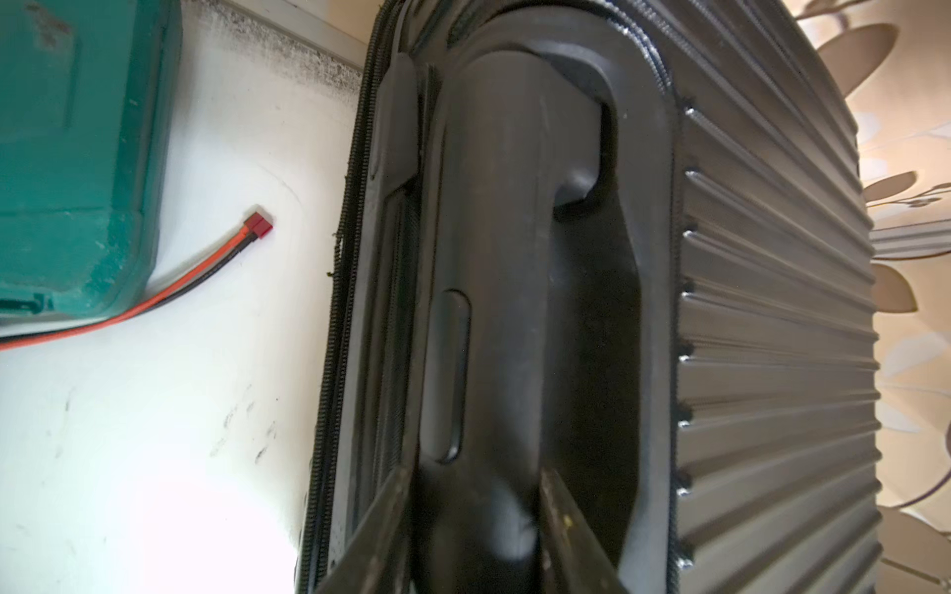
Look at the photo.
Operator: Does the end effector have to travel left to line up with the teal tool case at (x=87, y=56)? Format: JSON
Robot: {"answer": true}
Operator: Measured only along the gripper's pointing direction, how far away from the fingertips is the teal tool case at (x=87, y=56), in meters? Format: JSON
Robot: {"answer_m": 0.115}
